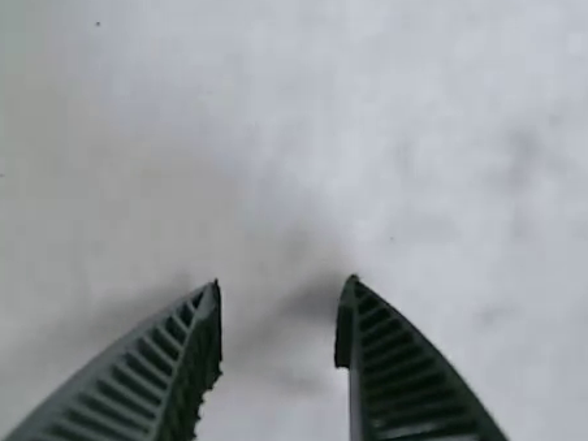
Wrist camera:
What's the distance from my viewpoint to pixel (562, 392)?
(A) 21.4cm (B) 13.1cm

(B)

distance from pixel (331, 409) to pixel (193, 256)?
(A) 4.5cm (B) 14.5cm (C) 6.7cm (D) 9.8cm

(A)

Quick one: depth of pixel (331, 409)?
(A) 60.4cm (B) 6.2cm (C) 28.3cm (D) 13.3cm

(D)

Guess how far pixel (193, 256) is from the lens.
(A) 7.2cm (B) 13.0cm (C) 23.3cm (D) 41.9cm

(B)

